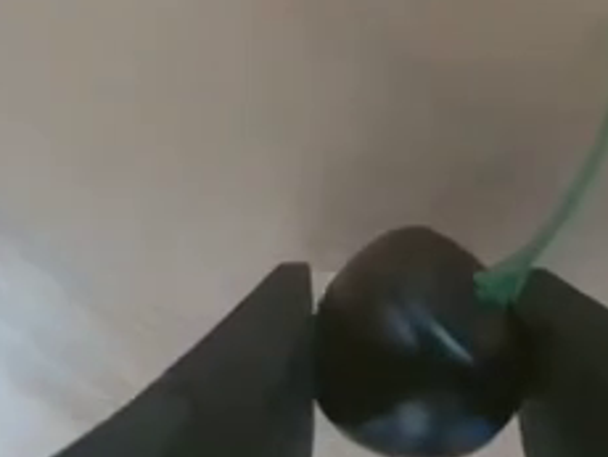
the dark cherry at pixel [418, 344] grip opening: 2.5 cm
camera range to the dark cherry at pixel [418, 344]: 9.3 cm
